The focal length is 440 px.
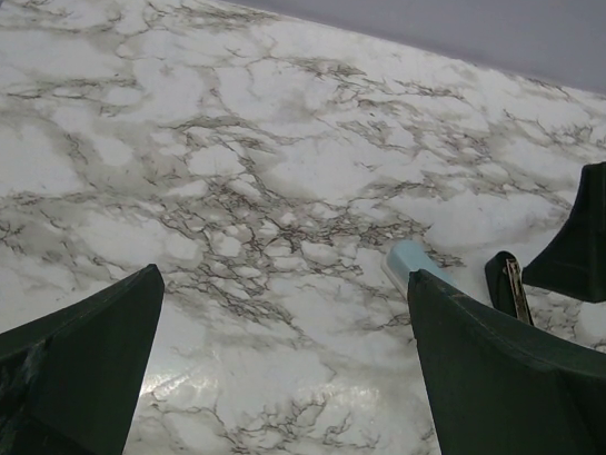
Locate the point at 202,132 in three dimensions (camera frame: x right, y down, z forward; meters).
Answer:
(-0.109, -0.103, 0.474)

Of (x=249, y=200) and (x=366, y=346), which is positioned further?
(x=249, y=200)

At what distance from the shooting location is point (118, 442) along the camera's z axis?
0.377 ft

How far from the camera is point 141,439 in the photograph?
13.33 inches

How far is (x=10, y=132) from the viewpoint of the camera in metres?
0.422

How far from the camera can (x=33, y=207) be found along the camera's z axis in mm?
396

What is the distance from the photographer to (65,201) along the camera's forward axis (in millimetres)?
405

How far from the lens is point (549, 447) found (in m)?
0.067

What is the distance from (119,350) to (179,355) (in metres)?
0.273

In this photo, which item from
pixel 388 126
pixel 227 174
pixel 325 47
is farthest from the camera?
pixel 325 47

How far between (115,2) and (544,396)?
611 mm

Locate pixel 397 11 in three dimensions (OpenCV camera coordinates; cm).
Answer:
(12.8, -29.2, 58.3)

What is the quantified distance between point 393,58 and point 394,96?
0.070m

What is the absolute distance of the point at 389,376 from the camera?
1.331 ft

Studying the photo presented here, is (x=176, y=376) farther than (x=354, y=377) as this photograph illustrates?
No

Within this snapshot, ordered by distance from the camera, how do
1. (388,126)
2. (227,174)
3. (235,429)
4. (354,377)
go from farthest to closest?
(388,126)
(227,174)
(354,377)
(235,429)

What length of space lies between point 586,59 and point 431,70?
0.786ft

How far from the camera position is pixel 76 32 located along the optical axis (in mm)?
493

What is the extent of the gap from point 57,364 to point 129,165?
15.07 inches

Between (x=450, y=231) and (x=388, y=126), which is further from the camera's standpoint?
(x=388, y=126)

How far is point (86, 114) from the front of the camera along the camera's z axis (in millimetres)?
450

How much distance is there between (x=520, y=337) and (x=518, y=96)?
64.0 centimetres

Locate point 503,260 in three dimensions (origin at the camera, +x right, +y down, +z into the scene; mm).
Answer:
(210, 35, 455)
